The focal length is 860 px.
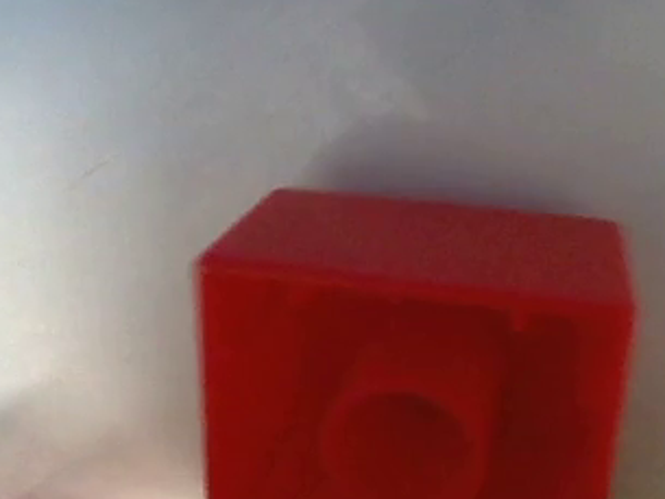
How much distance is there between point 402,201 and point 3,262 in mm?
47

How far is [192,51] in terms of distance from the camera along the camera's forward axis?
83mm

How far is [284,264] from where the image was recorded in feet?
0.22

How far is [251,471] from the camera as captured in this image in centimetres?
7.3

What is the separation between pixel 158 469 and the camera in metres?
0.10

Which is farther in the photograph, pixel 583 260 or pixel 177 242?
pixel 177 242

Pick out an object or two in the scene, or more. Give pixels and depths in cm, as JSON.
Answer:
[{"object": "red brick", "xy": [410, 358], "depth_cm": 6.6}]

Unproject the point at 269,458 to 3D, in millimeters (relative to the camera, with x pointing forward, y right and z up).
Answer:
(72, -5, -18)

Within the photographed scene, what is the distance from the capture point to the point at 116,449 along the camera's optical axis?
10.4 centimetres

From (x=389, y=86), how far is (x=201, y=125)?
0.02 meters

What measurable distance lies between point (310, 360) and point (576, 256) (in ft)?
0.08

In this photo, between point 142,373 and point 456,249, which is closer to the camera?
point 456,249

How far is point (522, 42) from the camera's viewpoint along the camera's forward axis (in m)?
0.07

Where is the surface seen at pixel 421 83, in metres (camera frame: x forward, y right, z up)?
(0.078, 0.008, 0.015)

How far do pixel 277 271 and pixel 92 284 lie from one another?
38mm

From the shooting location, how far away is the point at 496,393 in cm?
6.5

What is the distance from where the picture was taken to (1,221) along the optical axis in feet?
0.32
